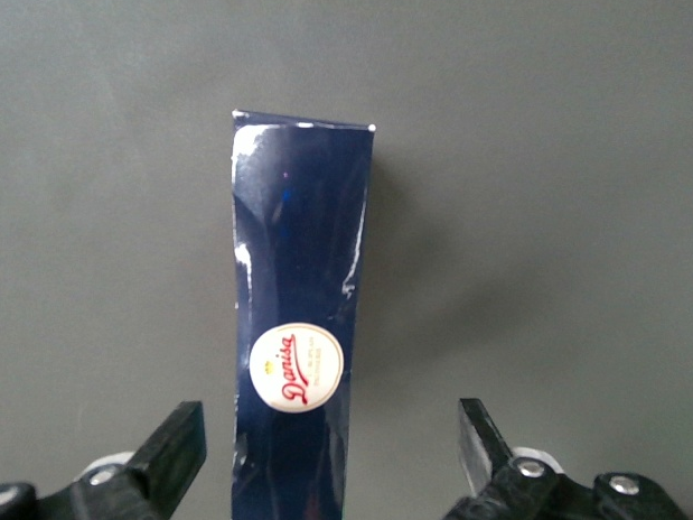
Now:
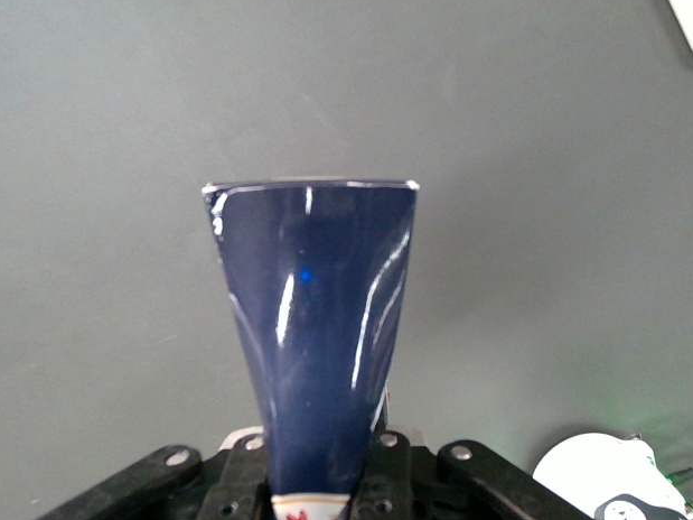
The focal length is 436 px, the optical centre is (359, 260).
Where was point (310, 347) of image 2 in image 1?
moved
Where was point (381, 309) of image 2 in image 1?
moved
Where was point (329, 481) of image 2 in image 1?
moved
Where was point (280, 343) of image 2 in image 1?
moved
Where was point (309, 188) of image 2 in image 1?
moved
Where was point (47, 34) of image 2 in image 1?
out of view
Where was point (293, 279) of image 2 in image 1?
moved
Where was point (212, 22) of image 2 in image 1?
out of view
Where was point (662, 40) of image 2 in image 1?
out of view
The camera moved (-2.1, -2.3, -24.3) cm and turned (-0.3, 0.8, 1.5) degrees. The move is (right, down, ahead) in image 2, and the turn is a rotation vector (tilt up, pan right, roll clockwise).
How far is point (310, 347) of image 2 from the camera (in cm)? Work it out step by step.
Match in image 1: it moved, so can't triangulate
Estimated depth ≈ 8.7 cm
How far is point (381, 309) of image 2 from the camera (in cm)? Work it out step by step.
Match in image 1: it moved, so can't triangulate
Estimated depth ≈ 9.3 cm
